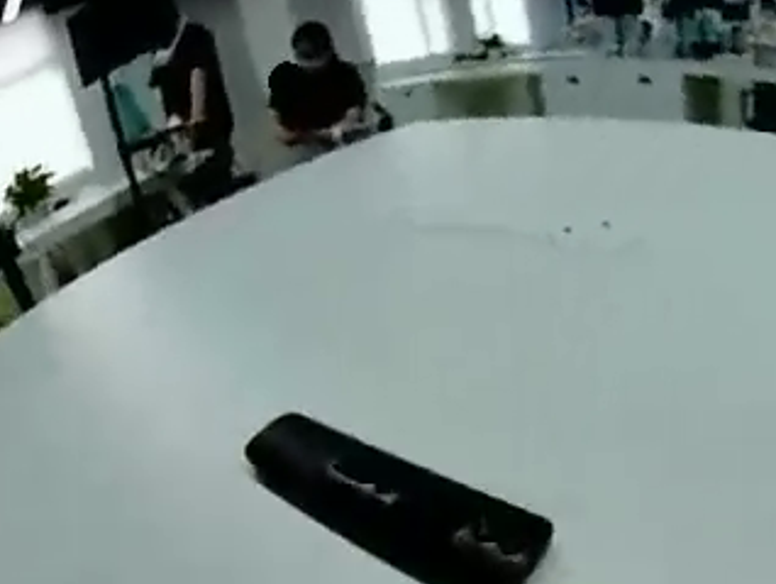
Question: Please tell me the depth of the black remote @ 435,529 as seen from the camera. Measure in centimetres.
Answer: about 18.2 cm

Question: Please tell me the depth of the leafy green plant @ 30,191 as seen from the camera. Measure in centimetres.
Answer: about 207.7 cm

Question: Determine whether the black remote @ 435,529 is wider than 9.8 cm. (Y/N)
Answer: N

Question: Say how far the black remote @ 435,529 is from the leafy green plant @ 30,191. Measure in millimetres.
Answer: about 2853 mm

